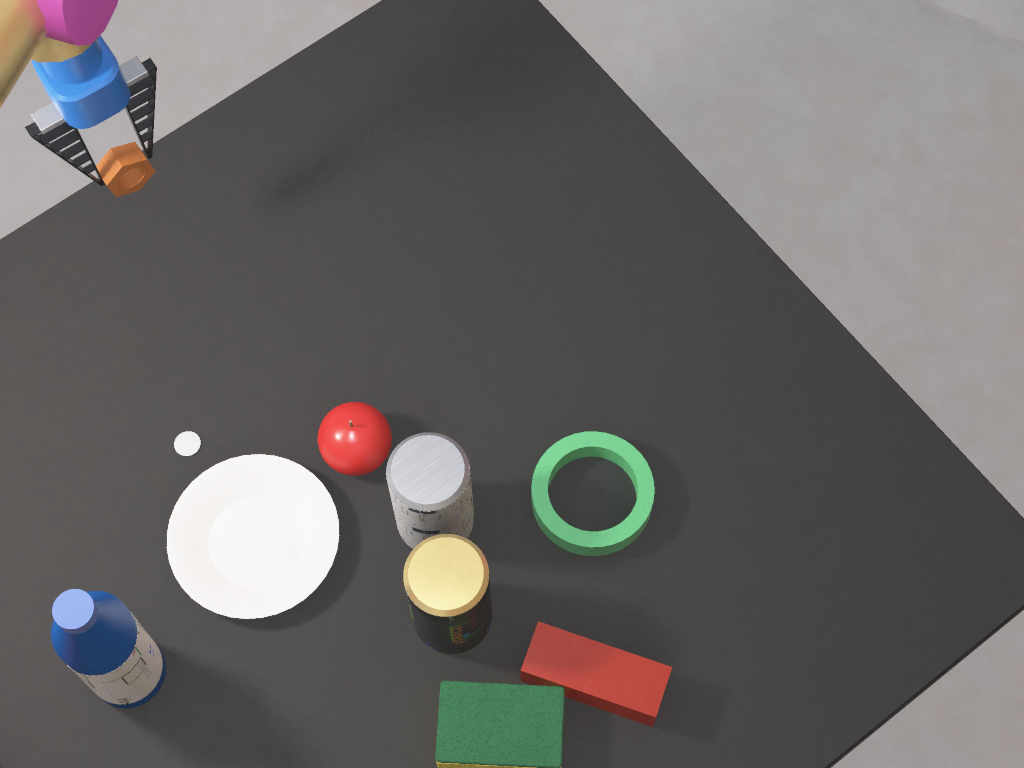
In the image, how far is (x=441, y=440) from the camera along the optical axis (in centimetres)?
134.8

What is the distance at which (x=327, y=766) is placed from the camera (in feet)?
4.491

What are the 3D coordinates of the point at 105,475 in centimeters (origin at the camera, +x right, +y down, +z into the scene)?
(-35.0, 7.9, 146.9)

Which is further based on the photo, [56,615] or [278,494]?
[278,494]

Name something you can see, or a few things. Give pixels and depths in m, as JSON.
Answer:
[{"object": "plate", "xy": [252, 536], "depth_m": 1.442}]

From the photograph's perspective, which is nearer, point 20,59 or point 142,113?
point 20,59

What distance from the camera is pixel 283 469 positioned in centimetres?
145.2

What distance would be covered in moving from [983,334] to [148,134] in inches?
56.07

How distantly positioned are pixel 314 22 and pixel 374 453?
1.369 metres

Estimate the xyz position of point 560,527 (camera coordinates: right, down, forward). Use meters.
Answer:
(0.040, 0.120, 1.422)

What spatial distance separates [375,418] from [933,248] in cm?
128.5

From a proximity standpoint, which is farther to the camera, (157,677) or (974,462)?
(974,462)

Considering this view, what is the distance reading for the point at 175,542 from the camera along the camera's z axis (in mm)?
1425

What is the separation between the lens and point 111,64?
1.240 metres

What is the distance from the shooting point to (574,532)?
4.658ft

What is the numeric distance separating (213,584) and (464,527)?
0.215m

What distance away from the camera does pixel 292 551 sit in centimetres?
143.6

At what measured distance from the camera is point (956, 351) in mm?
2404
